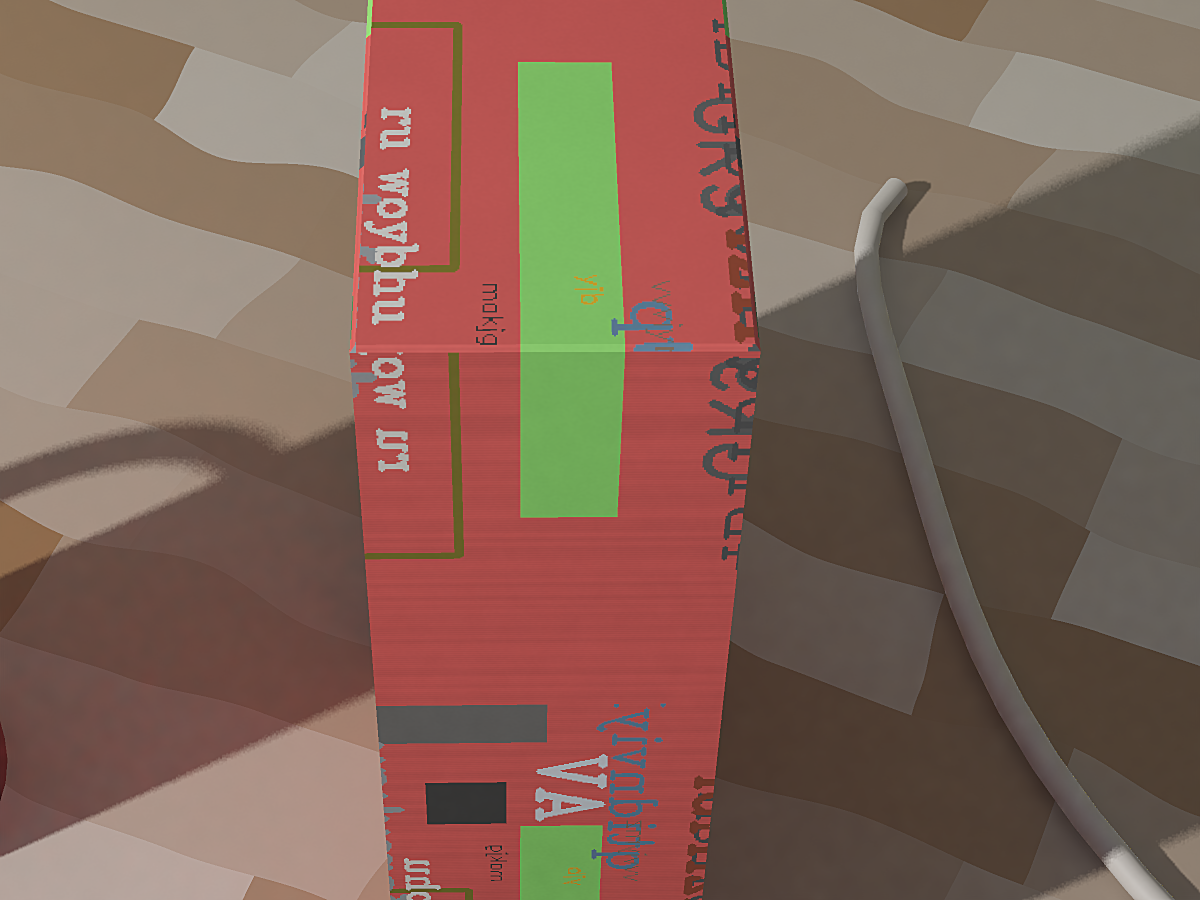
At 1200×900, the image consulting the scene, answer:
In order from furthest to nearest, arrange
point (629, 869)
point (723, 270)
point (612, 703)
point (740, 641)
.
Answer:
point (740, 641)
point (629, 869)
point (612, 703)
point (723, 270)

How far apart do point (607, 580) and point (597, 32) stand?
0.09 meters

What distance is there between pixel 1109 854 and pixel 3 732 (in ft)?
0.81

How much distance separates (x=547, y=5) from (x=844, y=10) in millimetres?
348

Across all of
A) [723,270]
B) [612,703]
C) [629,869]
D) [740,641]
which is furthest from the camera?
[740,641]

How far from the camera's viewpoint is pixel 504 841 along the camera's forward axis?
1.471 ft

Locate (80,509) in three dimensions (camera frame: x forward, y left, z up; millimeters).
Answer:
(601, 126, -14)

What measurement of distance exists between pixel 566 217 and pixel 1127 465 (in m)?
0.29

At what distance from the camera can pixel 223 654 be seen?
573mm

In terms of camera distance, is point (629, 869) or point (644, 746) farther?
point (629, 869)

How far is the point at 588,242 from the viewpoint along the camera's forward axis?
0.36 m

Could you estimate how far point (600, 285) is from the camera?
0.36 metres

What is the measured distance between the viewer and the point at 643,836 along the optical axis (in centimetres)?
44.8

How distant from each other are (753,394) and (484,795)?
0.11m

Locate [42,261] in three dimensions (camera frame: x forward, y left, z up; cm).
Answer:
(65.7, 14.8, 5.0)

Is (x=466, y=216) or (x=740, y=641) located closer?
(x=466, y=216)

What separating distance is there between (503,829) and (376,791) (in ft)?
0.36

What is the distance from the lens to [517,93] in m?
0.39

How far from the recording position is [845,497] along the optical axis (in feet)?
2.00

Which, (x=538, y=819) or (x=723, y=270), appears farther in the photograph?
(x=538, y=819)

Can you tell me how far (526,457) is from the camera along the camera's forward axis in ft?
1.21

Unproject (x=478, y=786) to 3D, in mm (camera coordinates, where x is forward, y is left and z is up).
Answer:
(435, 21, -59)

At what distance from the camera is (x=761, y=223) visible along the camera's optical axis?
0.67 metres
